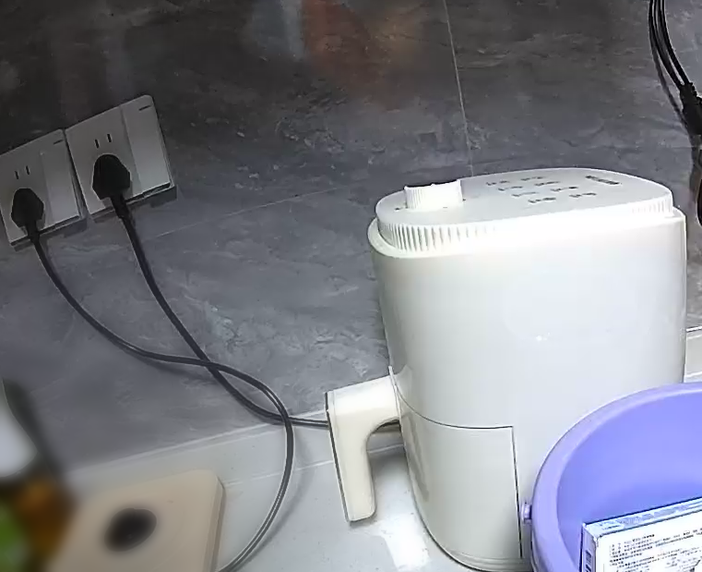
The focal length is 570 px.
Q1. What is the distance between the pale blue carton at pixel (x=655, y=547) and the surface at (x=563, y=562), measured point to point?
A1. 3.8 inches

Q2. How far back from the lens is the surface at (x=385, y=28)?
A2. 18.3 inches

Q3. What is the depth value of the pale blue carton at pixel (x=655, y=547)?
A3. 9.0 inches

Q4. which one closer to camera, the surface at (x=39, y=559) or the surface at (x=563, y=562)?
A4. the surface at (x=563, y=562)

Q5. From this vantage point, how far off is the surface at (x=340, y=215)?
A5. 20.0 inches

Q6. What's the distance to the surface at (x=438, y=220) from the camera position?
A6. 12.6 inches

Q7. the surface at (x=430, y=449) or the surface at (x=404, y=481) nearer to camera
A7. the surface at (x=430, y=449)

